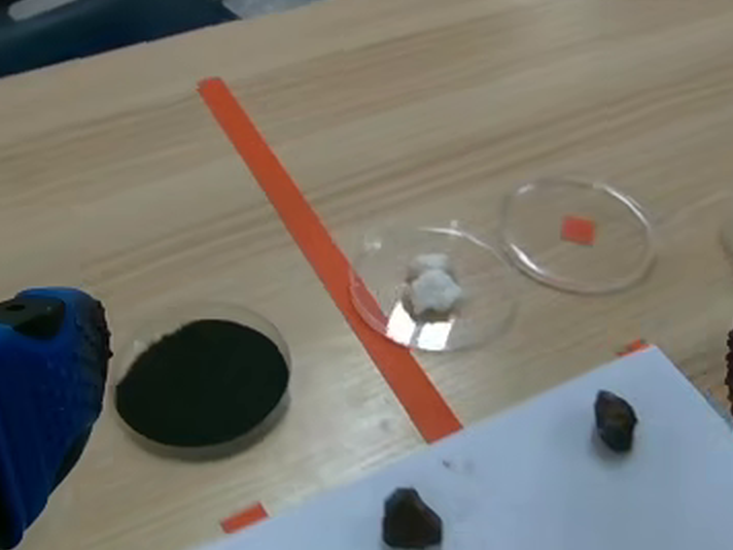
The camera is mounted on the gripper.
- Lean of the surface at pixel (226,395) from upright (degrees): 88
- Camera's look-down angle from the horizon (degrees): 47
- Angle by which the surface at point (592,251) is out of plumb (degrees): 90
